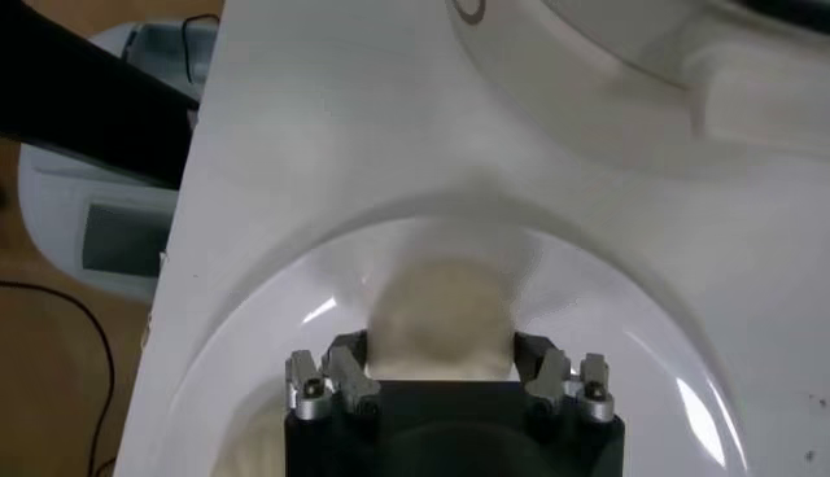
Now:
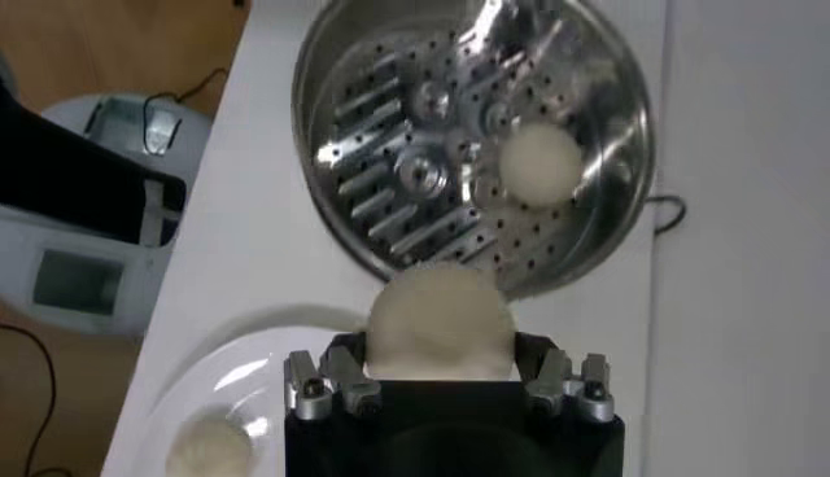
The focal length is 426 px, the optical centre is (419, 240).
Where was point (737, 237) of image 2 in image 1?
out of view
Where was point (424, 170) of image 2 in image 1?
out of view
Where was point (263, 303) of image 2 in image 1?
[361, 192]
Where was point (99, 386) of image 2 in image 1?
hidden
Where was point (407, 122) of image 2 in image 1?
out of view
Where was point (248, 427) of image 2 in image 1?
hidden
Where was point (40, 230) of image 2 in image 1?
[83, 182]
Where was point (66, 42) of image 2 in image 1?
out of view
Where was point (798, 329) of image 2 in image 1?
out of view
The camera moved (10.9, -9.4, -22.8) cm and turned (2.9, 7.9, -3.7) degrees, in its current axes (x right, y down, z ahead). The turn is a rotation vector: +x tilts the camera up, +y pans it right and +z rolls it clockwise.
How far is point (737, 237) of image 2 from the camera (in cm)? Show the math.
Match in image 1: out of view, so can't triangulate
Estimated depth ≈ 58.2 cm
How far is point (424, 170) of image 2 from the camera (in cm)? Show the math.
Match in image 1: out of view, so can't triangulate
Estimated depth ≈ 39.1 cm
